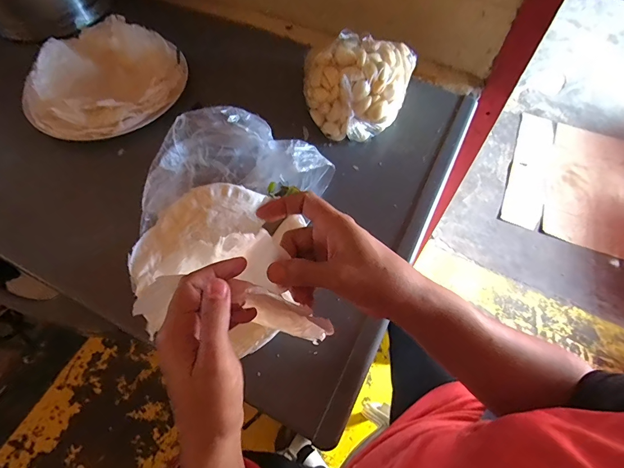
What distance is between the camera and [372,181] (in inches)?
19.38

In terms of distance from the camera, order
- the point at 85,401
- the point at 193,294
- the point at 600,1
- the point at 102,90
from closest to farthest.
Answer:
the point at 193,294, the point at 102,90, the point at 85,401, the point at 600,1

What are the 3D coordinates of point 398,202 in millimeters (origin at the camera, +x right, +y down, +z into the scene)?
(114, -41, 473)

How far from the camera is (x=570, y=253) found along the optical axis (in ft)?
4.339

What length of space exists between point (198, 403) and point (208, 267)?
9.3 centimetres

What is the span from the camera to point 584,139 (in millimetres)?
1588

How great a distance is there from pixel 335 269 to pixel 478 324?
13.4 cm

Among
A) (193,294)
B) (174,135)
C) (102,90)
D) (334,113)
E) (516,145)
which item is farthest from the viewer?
(516,145)

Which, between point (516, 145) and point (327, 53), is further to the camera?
point (516, 145)

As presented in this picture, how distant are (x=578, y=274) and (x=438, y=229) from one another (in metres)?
0.510

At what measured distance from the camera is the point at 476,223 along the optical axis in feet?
4.520

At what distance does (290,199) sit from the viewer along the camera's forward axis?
1.006ft

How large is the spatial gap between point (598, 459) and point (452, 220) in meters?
1.246

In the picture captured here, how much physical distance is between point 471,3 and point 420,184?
12.15 inches

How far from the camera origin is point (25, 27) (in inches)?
24.31

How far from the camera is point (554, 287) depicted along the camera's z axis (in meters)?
1.277

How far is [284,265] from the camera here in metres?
0.279

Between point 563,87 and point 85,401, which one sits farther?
point 563,87

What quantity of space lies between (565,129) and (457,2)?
4.685 feet

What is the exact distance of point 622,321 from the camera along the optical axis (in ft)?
4.002

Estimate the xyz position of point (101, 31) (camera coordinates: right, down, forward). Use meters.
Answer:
(-0.338, -0.325, 0.576)

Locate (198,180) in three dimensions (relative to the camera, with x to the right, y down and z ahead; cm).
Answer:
(-15.4, -7.3, 48.7)

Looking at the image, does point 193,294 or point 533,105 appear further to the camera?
point 533,105
